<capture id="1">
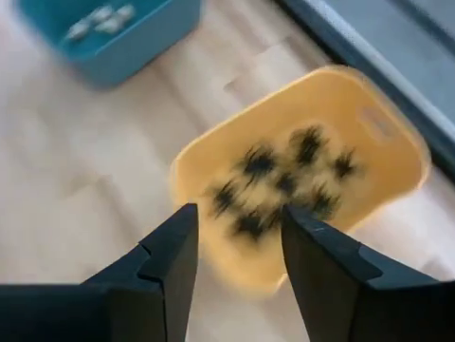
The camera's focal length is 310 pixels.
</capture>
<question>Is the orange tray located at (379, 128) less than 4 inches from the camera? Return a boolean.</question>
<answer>False</answer>
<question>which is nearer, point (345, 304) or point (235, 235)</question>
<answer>Point (345, 304) is nearer the lens.</answer>
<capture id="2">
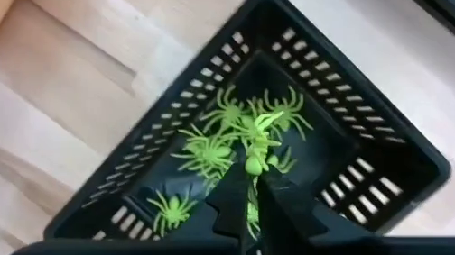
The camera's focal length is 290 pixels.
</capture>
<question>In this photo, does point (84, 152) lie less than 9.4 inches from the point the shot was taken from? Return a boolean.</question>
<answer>True</answer>
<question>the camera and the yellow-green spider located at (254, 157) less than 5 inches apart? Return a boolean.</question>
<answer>False</answer>
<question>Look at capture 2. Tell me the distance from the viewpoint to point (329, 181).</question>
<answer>6.8 inches.</answer>
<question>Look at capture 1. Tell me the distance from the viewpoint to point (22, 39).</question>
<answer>About 11.8 inches.</answer>
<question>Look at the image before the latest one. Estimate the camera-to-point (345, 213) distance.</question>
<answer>Around 9.2 inches.</answer>
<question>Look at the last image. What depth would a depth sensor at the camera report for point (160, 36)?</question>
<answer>The depth is 6.8 inches.</answer>
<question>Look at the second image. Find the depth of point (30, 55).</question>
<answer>Maybe 7.1 inches.</answer>
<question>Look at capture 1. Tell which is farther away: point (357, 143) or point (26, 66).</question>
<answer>Point (26, 66) is more distant.</answer>
